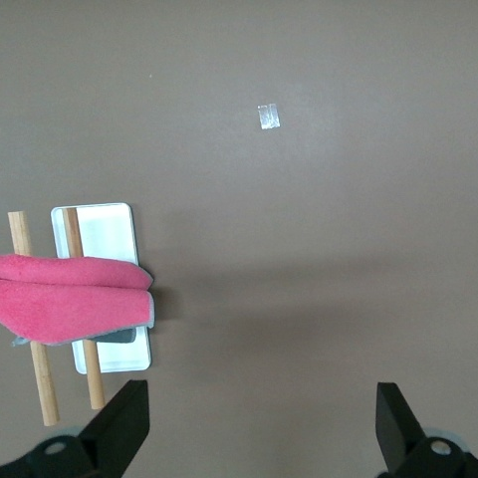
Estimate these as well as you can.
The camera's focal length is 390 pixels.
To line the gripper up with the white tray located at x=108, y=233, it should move 9.3 inches to the left and 1.7 inches up.
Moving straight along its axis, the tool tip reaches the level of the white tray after 14.3 inches.
